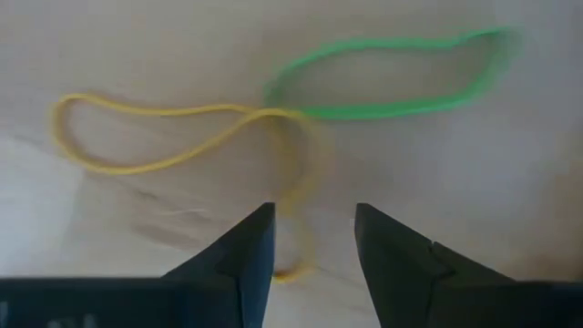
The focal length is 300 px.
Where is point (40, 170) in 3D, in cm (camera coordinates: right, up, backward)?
(-9.2, -0.3, -10.8)

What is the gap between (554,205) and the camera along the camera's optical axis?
0.384ft

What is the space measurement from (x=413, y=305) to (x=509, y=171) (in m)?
0.079

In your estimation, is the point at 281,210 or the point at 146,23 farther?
the point at 281,210

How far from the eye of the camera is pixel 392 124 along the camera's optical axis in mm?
104

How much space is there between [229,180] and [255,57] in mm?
45

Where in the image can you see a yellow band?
(183, 137)

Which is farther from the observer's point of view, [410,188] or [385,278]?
[410,188]

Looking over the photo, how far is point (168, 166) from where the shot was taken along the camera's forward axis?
10.8 cm

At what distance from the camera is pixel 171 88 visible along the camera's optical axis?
9.9cm

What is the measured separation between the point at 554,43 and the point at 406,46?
0.049m

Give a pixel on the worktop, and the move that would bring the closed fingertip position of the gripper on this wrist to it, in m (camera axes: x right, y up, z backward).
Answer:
(510,183), offset (0.075, 0.011, -0.004)

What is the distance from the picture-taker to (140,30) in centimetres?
9.3

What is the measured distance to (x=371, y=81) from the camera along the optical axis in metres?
0.099

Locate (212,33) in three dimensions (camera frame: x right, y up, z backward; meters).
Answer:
(-0.025, 0.041, -0.094)

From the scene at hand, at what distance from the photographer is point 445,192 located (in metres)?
0.114

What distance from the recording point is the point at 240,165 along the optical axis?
4.29 inches

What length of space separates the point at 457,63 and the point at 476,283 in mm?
77
